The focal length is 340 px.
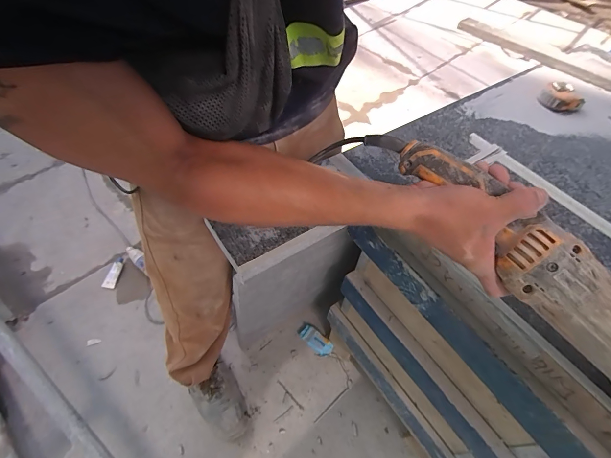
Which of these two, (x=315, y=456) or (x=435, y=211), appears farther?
(x=315, y=456)

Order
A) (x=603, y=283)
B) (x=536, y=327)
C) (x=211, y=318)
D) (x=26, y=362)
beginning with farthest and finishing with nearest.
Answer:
1. (x=26, y=362)
2. (x=211, y=318)
3. (x=536, y=327)
4. (x=603, y=283)

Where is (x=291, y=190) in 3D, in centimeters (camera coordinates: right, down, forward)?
(-1.3, -3.6, 30.8)

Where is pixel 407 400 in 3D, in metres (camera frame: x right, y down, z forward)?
(0.232, 0.393, 0.771)

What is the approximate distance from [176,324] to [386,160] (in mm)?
540

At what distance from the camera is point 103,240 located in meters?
1.203

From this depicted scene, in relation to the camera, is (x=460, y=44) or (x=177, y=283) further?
(x=460, y=44)

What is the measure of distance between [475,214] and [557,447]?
0.359 meters

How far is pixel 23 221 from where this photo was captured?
3.922 ft

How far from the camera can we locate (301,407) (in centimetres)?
96.0

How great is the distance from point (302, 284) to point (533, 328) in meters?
0.504

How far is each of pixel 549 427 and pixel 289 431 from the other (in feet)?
2.254

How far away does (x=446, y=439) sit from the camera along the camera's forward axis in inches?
28.04

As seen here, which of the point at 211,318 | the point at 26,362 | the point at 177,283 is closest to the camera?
the point at 177,283

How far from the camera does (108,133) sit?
238 mm

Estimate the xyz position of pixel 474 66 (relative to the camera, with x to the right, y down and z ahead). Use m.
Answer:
(1.089, -1.048, 2.175)

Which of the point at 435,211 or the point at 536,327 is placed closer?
the point at 435,211

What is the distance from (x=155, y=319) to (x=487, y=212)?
3.462ft

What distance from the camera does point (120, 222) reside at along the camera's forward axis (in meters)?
1.251

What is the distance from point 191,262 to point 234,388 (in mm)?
534

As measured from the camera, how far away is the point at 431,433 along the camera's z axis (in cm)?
73.3

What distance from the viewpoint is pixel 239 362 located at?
1019mm

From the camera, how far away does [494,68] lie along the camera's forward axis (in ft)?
7.047
